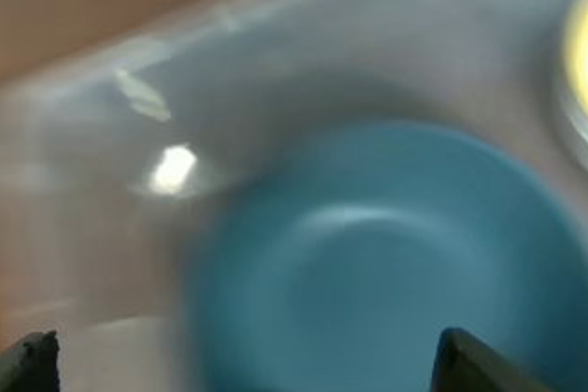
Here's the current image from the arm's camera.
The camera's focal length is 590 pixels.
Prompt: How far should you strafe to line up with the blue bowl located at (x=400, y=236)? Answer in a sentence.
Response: The off-center distance of the blue bowl located at (x=400, y=236) from the gripper centerline is 97 millimetres to the right.

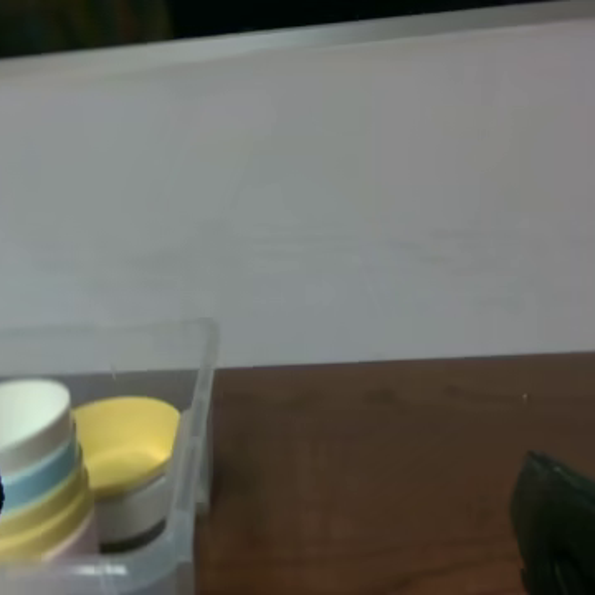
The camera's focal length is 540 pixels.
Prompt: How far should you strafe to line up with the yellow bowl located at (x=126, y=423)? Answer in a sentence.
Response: The off-center distance of the yellow bowl located at (x=126, y=423) from the gripper centerline is 105 millimetres to the left.

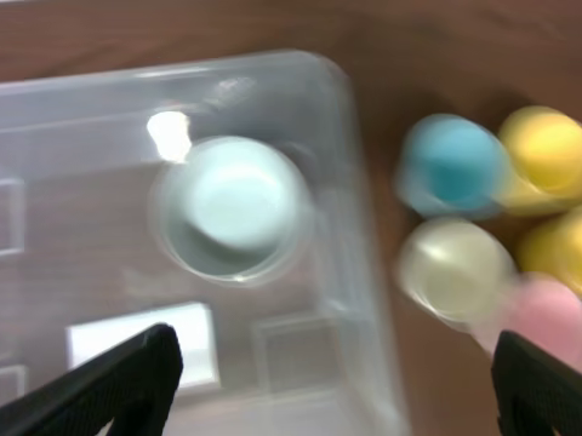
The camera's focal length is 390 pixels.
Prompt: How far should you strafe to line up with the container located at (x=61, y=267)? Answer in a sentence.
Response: The off-center distance of the container located at (x=61, y=267) from the gripper centerline is 252 millimetres to the left.

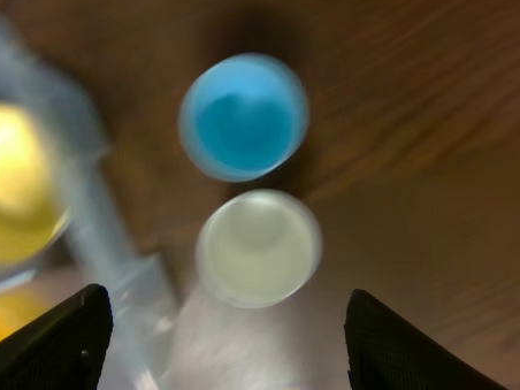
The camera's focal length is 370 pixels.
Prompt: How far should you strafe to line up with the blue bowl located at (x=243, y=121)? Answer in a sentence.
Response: The off-center distance of the blue bowl located at (x=243, y=121) from the gripper centerline is 13 millimetres to the right.

